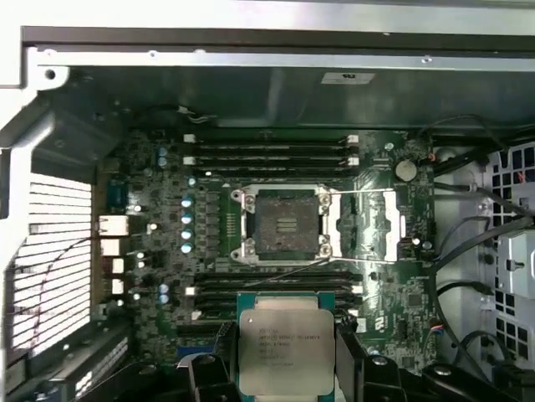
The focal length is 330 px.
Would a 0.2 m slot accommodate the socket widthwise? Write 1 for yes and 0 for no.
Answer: 1
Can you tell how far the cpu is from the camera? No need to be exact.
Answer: 0.15 m from the camera.
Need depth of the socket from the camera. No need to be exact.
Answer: About 0.31 m.
